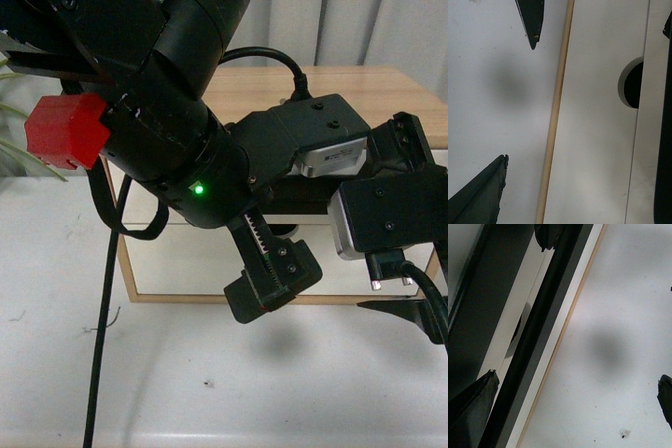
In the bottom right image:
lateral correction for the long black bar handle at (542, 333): left: 0.015m
